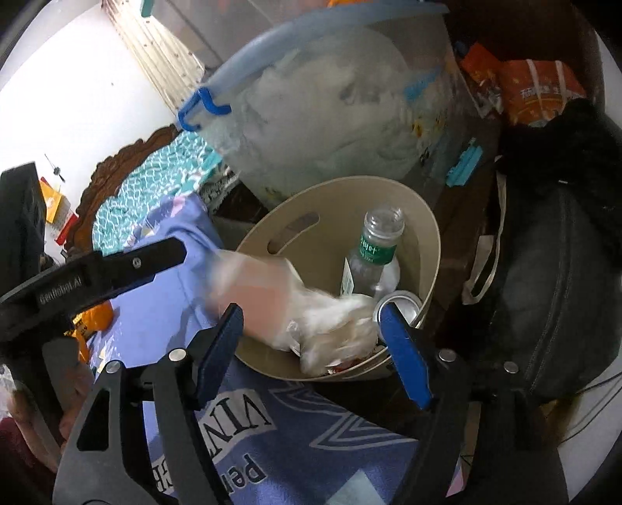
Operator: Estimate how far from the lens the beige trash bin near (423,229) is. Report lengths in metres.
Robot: 0.191 metres from the camera.
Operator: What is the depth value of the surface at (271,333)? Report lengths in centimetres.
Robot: 19.5 centimetres, roughly.
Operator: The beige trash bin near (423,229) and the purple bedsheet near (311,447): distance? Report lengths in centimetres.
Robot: Just about 19.4 centimetres.
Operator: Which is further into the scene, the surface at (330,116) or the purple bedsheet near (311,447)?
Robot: Probably the surface at (330,116).
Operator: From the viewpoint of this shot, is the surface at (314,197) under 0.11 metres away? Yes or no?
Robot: no
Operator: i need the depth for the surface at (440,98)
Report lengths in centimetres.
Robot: Close to 31.3 centimetres.
